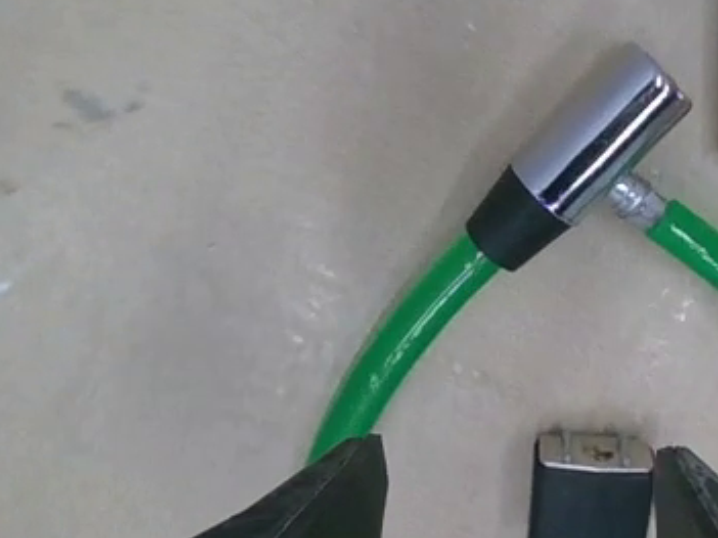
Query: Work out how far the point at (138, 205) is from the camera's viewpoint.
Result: It's about 9 in away.
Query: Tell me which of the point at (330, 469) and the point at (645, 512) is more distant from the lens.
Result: Probably the point at (645, 512).
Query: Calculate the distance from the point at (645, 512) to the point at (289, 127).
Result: ~5 in
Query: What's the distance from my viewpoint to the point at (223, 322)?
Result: 9 in, roughly.
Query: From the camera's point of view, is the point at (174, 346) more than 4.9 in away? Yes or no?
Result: Yes
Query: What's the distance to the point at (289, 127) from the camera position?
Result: Depth: 9 in.
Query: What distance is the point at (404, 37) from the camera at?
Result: The camera is 8 in from the point at (404, 37).
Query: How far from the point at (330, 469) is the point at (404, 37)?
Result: Approximately 5 in.
